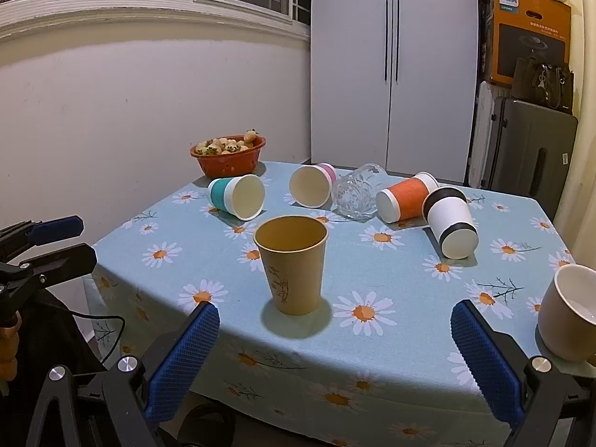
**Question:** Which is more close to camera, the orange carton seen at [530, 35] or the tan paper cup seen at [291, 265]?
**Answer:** The tan paper cup

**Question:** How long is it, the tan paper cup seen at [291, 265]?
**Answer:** 0.102 meters

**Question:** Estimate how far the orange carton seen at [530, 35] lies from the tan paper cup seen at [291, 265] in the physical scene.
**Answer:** 1.520 meters

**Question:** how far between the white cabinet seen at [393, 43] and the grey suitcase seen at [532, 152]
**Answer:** 0.992 meters

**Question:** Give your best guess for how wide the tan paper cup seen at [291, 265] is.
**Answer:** 0.058 meters

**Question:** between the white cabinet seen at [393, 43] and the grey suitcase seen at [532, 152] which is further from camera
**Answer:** The white cabinet

